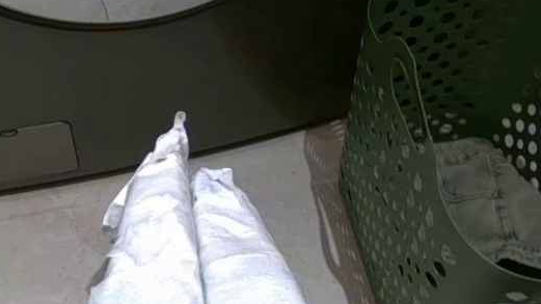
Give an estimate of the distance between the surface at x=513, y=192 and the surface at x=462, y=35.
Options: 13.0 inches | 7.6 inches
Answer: 7.6 inches
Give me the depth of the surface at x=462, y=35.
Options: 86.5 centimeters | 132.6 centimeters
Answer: 86.5 centimeters
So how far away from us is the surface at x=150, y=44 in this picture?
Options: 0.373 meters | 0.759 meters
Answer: 0.759 meters
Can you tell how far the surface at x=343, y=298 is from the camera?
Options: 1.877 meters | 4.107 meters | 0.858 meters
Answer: 0.858 meters
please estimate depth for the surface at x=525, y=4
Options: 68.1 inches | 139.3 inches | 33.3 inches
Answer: 33.3 inches
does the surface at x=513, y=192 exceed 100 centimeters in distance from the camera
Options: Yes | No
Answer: No
